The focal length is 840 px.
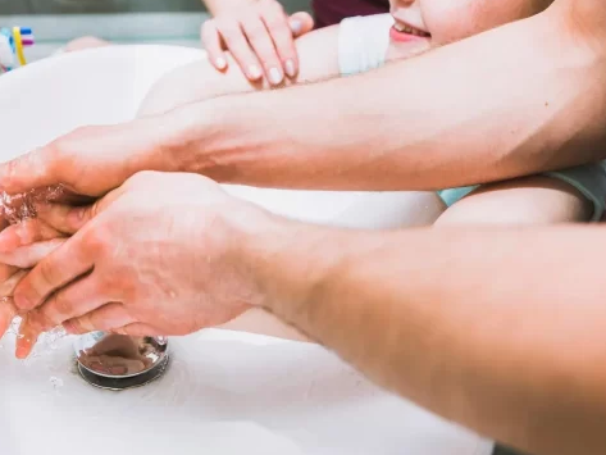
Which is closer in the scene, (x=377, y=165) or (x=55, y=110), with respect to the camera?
(x=377, y=165)

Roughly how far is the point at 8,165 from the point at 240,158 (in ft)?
0.62

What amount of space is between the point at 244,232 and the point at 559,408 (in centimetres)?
25

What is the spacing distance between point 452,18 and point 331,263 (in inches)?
24.1

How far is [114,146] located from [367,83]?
220 millimetres

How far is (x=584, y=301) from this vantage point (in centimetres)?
32

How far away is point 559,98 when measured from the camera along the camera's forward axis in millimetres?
689

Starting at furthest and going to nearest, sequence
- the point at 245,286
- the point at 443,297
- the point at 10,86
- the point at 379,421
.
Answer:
the point at 10,86 → the point at 379,421 → the point at 245,286 → the point at 443,297

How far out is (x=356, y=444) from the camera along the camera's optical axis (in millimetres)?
618

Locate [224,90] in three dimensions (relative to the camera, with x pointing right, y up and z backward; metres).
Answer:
(-0.09, 0.15, -0.92)

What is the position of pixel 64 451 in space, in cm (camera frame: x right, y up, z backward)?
(-18, -17, -64)

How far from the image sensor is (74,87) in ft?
2.89

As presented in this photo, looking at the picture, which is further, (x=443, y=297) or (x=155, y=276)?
(x=155, y=276)

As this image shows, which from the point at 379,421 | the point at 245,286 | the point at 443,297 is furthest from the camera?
the point at 379,421

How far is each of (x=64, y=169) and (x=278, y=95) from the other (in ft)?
0.63

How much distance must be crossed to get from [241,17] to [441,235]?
66cm

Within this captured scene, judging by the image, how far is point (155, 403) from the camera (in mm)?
702

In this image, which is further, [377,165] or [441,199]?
[441,199]

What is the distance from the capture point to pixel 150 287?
598 mm

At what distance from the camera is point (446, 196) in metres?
0.84

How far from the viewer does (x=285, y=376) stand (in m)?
0.71

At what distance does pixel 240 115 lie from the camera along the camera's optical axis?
0.71 metres

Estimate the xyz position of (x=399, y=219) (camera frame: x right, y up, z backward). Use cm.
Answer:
(9, 1, -83)
